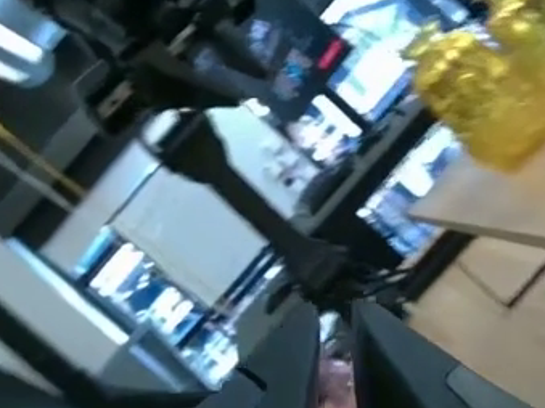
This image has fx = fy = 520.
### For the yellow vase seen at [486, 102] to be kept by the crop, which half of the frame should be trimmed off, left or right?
left

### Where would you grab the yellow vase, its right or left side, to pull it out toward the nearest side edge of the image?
right

